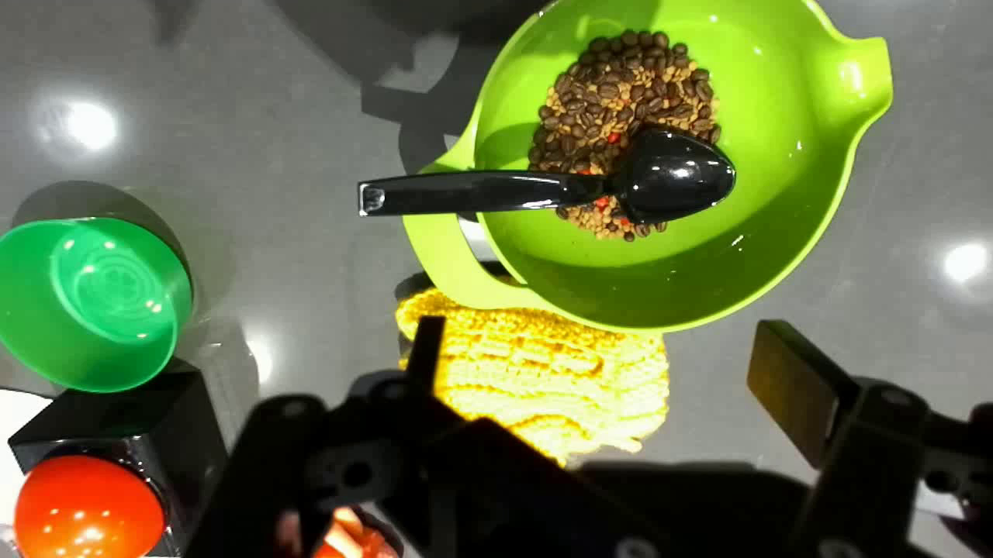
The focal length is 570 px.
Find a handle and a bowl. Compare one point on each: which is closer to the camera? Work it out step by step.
Handle: pixel (484, 191), depth ≈ 28.0 cm
Bowl: pixel (95, 280), depth ≈ 39.8 cm
Depths: 28.0 < 39.8
Closer to the camera: handle
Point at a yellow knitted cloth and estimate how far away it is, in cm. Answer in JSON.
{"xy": [567, 380], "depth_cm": 36.6}
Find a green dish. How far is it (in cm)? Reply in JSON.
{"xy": [801, 80], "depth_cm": 31.8}
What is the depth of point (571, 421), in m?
0.402
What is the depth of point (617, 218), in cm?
37.3
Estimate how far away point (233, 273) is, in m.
0.404
